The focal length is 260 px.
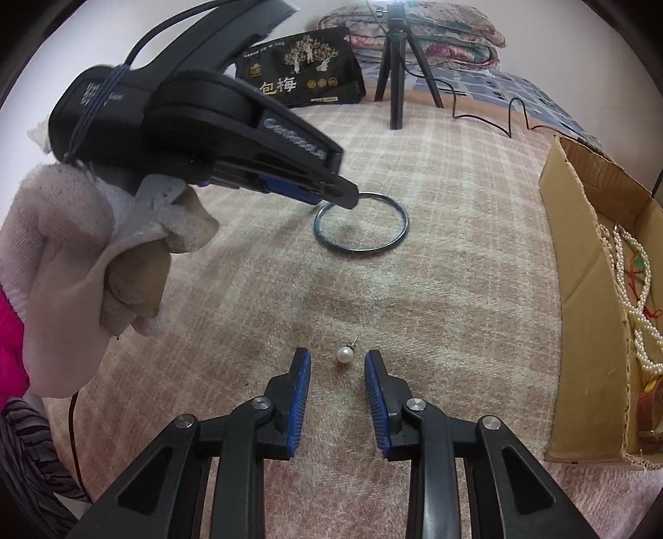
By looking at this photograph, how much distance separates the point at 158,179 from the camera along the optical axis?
0.258 ft

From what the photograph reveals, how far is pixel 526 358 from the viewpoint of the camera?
0.369 ft

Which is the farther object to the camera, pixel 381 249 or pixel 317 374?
pixel 381 249

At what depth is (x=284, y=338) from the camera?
0.15m

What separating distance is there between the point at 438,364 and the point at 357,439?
57mm

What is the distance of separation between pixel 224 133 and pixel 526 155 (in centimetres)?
34.4

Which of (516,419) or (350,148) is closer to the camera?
(516,419)

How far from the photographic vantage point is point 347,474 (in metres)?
0.10

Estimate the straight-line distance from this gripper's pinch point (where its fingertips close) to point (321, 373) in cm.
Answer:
1.2

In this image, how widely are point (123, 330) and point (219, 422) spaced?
0.07 metres

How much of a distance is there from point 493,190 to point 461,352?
0.16 m

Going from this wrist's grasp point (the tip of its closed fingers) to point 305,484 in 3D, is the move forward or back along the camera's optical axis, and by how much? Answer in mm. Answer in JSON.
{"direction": "back", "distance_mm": 30}

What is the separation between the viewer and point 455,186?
0.643 ft

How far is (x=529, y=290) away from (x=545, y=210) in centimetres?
10.4

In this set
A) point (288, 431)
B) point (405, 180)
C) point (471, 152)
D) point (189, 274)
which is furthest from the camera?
point (471, 152)

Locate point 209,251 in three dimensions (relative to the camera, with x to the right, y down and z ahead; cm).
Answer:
(-10.6, -3.1, 19.7)

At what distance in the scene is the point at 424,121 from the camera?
0.28 meters

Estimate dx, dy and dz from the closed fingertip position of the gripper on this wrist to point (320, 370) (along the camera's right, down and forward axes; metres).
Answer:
(-0.008, 0.008, 0.003)

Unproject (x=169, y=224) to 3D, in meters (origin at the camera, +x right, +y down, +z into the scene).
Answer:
(-0.065, -0.025, 0.084)

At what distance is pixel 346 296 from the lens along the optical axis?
0.503ft

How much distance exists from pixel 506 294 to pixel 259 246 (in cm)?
17.8

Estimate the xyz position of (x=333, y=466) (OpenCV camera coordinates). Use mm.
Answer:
(0, 88, 104)

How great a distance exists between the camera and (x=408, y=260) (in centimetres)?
16.1

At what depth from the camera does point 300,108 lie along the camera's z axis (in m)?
0.37

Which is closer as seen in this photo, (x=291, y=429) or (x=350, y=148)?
(x=291, y=429)

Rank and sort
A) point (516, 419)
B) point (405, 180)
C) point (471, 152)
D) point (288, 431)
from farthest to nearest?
point (471, 152) > point (405, 180) > point (516, 419) > point (288, 431)

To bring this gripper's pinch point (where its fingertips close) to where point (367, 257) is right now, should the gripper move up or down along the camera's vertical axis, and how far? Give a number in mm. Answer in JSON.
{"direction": "up", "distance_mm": 56}
